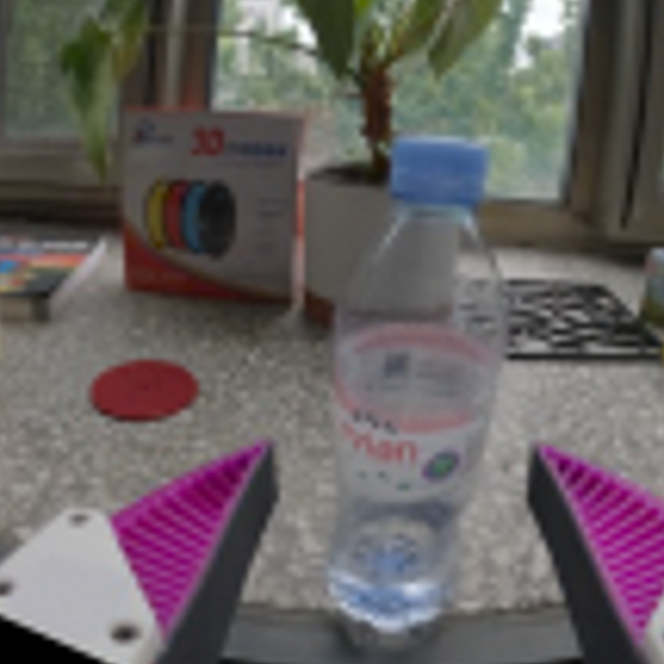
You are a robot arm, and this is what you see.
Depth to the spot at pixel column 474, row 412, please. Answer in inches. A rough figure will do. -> That's 7 inches.
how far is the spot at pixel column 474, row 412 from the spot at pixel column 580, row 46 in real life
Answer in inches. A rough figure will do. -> That's roughly 34 inches.
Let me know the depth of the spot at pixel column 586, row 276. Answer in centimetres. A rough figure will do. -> Maybe 75 centimetres.
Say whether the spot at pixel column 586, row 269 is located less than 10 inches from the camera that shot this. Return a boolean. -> false
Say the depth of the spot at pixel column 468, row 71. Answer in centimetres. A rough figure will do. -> About 81 centimetres from the camera.
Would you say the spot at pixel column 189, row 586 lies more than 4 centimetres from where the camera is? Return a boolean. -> true
